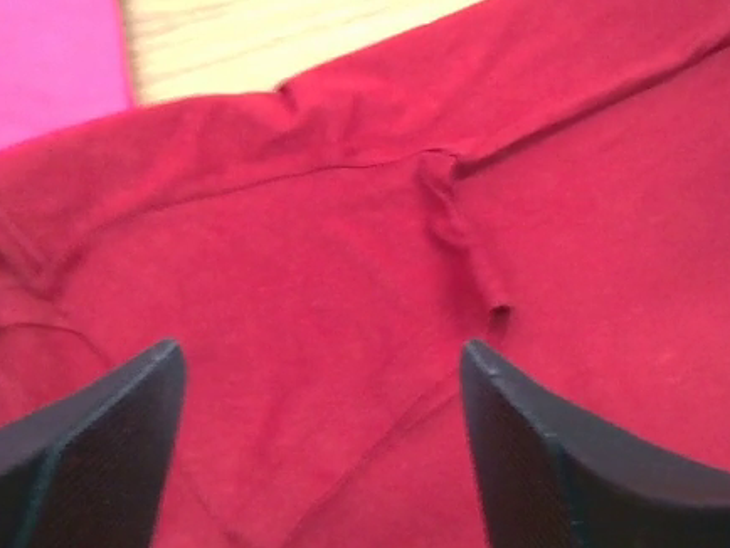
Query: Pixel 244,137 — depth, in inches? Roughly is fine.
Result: Around 13 inches.
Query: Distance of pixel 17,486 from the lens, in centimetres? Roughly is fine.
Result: 7 centimetres from the camera.
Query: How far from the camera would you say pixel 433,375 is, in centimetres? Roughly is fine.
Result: 32 centimetres from the camera.
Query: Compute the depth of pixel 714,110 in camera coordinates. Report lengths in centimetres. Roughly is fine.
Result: I'd estimate 39 centimetres.
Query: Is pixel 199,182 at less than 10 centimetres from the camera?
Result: No.
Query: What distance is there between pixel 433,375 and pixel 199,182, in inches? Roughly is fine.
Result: Roughly 6 inches.
